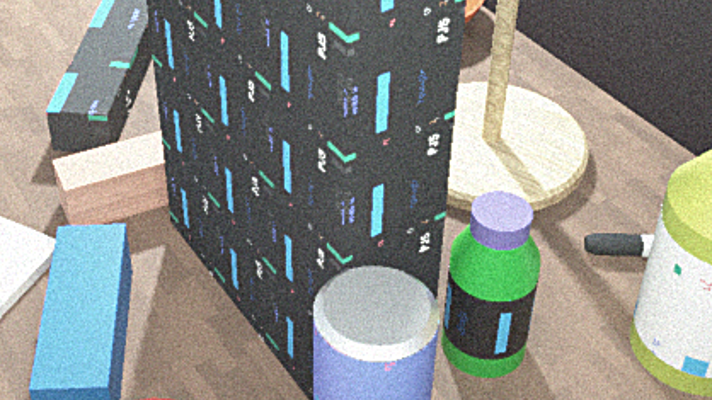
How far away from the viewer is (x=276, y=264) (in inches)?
22.28

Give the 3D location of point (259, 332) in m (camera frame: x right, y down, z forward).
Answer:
(-0.055, 0.075, 0.628)

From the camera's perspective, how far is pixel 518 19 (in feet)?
4.25

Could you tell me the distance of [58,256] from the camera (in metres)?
0.62

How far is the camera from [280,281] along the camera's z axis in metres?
0.57

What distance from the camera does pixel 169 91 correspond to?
60.7 cm

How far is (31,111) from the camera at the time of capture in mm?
777

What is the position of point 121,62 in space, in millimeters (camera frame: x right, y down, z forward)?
(-165, -97, 765)

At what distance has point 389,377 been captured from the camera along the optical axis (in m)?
0.46

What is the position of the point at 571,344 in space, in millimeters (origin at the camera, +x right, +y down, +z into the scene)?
(119, 80, 635)

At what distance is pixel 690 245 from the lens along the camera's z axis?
0.56 metres

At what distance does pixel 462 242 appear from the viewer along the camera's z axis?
1.892ft
